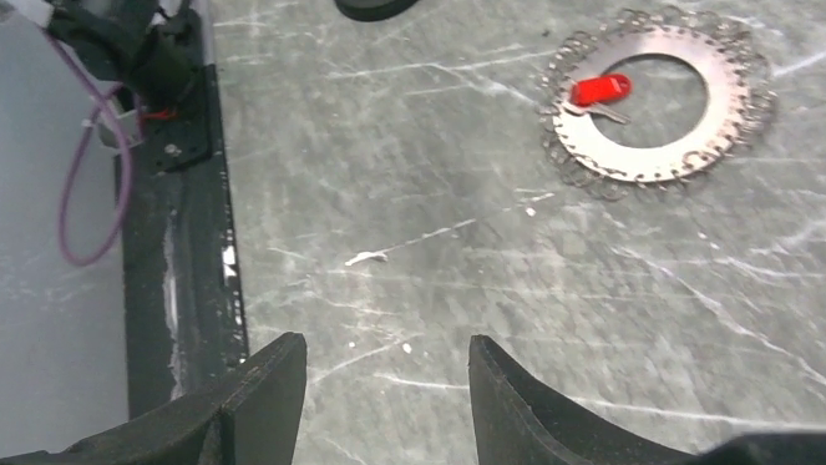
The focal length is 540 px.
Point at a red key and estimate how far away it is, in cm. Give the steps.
Pixel: (602, 89)
Opposite edges: (569, 96), (630, 83)
Apparent size = √((630 - 569)² + (96 - 83)²) = 62 px
True size ≈ 4.8 cm
Depth = focal length × true size / apparent size = 540 × 4.8 / 62 = 41.8 cm
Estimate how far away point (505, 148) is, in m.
0.446
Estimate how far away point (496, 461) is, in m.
0.104
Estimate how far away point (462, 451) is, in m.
0.382
